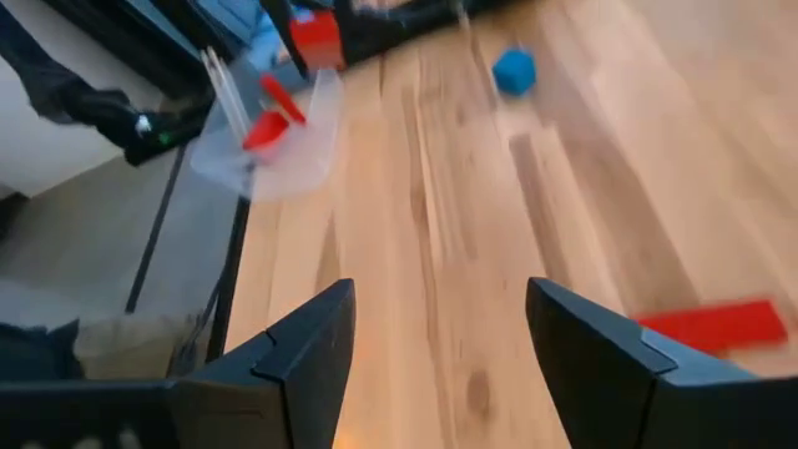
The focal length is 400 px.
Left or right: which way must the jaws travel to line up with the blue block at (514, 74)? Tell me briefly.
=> Right!
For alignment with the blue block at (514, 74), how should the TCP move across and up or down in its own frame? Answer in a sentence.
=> It's 3.6 inches to the right and 2.2 inches up in the gripper's frame.
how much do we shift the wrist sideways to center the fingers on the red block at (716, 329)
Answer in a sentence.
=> My estimate is 6.7 inches to the right.
